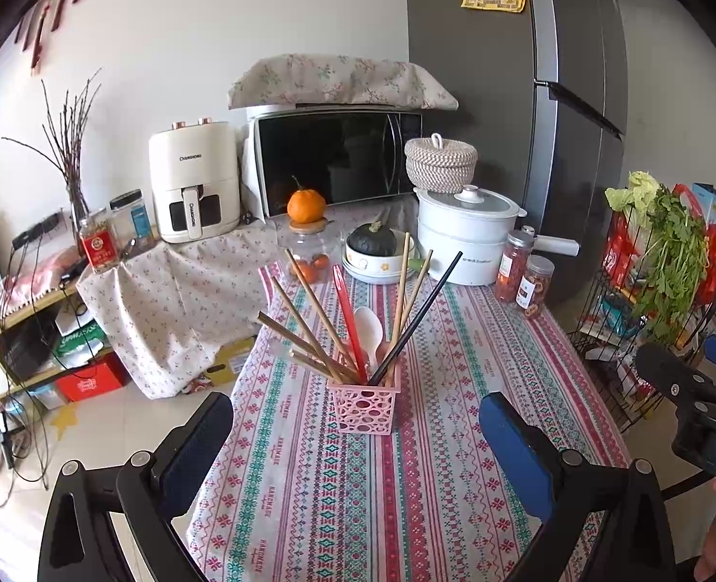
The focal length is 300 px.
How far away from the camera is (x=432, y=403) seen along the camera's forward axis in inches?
15.30

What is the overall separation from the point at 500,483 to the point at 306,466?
24.1 centimetres

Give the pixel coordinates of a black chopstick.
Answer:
(420, 318)

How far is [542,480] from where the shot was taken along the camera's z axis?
0.188 ft

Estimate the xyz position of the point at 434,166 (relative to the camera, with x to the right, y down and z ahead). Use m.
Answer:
(0.164, -0.271, 0.587)

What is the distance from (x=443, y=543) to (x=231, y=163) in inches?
33.24

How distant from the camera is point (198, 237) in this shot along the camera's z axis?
0.612 m

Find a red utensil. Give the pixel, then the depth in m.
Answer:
[350, 322], 0.341 m

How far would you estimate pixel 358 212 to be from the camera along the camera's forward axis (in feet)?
2.760

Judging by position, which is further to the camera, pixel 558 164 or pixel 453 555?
pixel 558 164

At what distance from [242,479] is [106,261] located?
2.083 ft

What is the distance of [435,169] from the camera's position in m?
0.590

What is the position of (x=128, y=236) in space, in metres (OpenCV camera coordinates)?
(-0.580, -0.149, 0.576)

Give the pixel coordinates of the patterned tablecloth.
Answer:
(367, 515)

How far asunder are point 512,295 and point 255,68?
0.727 m

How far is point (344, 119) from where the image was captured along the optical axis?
2.111 feet

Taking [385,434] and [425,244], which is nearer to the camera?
[385,434]

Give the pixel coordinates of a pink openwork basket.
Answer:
(364, 409)

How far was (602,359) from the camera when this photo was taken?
50.9 centimetres

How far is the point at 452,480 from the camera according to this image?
0.285 meters
